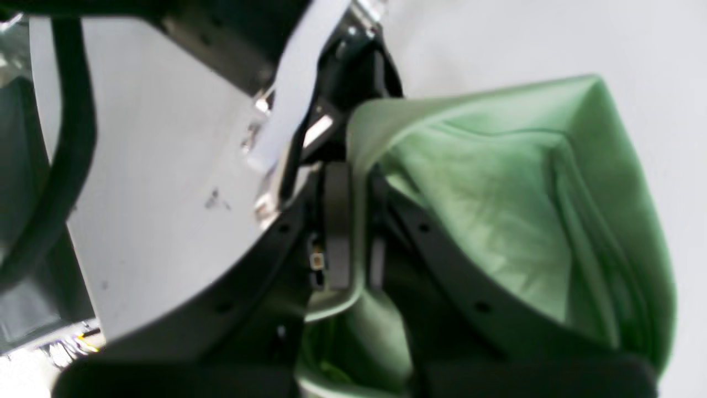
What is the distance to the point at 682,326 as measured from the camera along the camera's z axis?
0.178 m

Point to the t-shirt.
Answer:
(497, 209)

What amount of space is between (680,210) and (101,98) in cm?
38.6

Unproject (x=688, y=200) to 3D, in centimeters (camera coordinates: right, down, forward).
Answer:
(21.0, 0.1, 18.6)

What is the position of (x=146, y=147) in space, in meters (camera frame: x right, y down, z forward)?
(-0.139, -0.035, 0.202)

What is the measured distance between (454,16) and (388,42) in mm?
49

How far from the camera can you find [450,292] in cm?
6.1

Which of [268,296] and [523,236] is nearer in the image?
[268,296]

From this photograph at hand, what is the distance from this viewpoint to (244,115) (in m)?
0.201

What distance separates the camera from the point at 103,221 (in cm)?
19.8

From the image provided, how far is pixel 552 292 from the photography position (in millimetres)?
169

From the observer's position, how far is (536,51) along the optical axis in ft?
0.654

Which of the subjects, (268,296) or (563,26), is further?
(563,26)

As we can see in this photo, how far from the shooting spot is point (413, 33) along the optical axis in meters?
0.203

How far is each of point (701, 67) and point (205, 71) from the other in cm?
33.1

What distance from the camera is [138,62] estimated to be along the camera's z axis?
20.7cm

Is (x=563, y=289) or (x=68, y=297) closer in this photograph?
(x=563, y=289)

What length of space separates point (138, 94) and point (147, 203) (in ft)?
0.247
